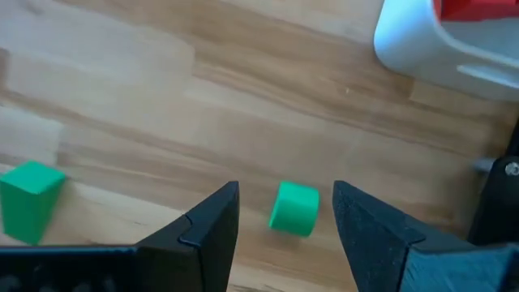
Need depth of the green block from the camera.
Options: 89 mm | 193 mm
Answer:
193 mm
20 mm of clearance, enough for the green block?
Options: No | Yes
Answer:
No
